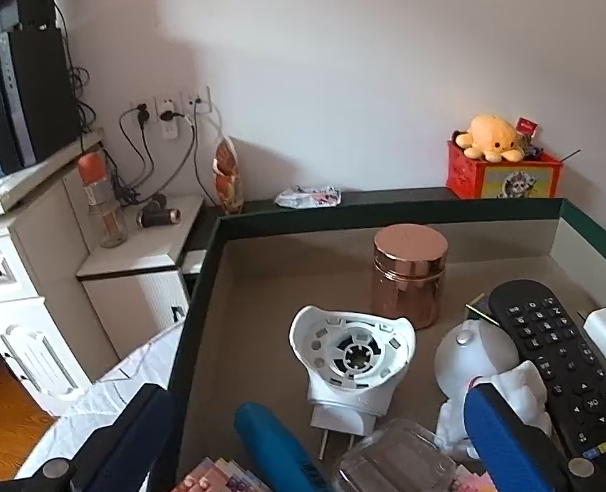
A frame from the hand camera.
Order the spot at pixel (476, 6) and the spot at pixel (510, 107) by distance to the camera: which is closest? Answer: spot at pixel (476, 6)
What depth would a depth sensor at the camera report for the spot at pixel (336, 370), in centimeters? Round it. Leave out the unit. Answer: 16
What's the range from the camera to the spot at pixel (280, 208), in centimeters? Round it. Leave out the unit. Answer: 114
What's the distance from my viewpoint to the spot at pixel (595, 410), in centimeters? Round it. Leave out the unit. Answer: 13
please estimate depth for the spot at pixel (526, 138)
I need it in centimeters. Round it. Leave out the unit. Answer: 109
